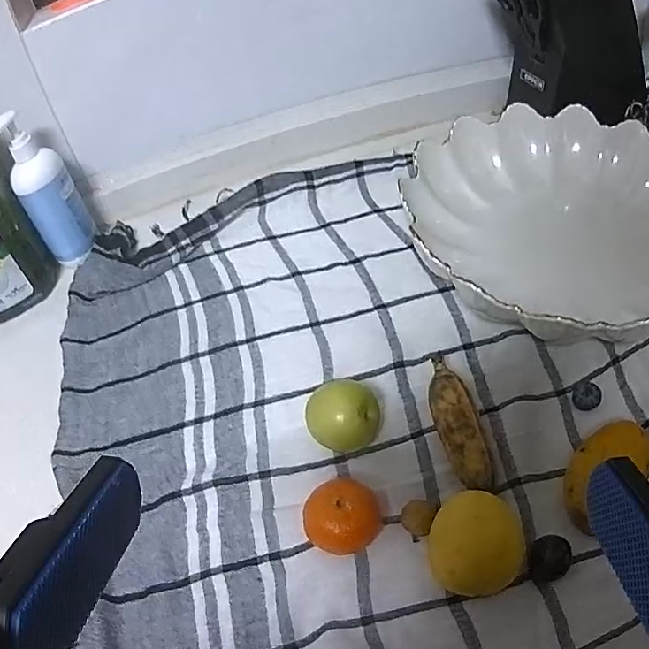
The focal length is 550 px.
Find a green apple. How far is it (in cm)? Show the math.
Position in the image: (342, 409)
Edge pixels: (305, 416), (380, 416)
Span in the image = 380 - 305 = 75 px
Physical span: about 4.9 cm
Distance from the camera = focal length * physical span / span in the image = 550 * 4.9 / 75 = 35.9 cm
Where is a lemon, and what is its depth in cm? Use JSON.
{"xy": [475, 538], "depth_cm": 26.5}
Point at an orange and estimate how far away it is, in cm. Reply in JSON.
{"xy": [342, 522], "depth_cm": 29.5}
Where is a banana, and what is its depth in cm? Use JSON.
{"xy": [450, 406], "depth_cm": 34.9}
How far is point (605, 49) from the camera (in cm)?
49.7
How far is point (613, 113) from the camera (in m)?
0.565
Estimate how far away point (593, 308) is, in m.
0.407
